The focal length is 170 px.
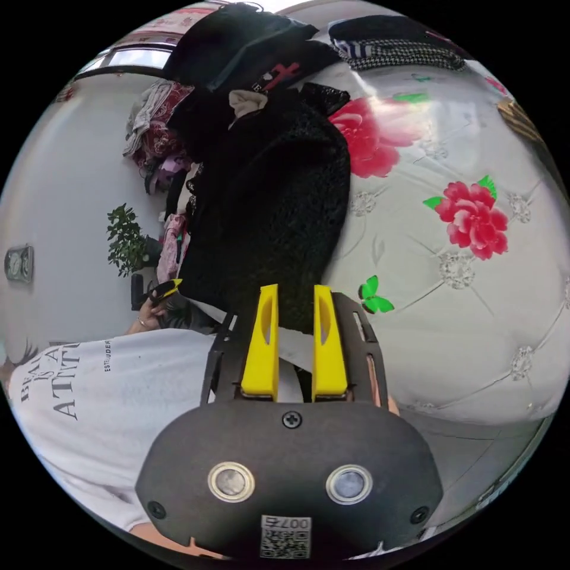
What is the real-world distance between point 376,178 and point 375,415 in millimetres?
226

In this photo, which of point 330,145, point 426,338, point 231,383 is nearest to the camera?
point 231,383

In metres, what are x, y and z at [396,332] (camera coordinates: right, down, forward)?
(0.106, 0.039, 0.139)

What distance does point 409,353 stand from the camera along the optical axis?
128mm

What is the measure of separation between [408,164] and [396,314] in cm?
17.3

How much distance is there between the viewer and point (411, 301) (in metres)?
0.133

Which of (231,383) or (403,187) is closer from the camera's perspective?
(231,383)

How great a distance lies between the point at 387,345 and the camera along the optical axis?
14.4cm

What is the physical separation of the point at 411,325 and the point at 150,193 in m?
1.795

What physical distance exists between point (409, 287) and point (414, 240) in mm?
47

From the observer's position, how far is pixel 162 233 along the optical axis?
45.76 inches

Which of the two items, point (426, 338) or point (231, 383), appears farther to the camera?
point (426, 338)

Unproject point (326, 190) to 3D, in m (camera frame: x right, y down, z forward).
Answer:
(0.052, -0.131, 0.189)

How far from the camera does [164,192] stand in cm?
103.9

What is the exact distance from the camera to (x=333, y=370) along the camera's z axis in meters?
0.064

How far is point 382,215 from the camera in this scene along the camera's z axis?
155 millimetres

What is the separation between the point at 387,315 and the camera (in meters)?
0.147

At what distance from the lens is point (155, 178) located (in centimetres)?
86.9

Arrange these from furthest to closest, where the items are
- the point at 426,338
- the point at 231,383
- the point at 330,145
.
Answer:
the point at 330,145 > the point at 426,338 > the point at 231,383

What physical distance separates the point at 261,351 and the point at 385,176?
221 millimetres

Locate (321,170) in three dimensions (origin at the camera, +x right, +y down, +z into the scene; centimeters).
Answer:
(4.8, -16.7, 19.2)

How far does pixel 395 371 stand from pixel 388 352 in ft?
0.076
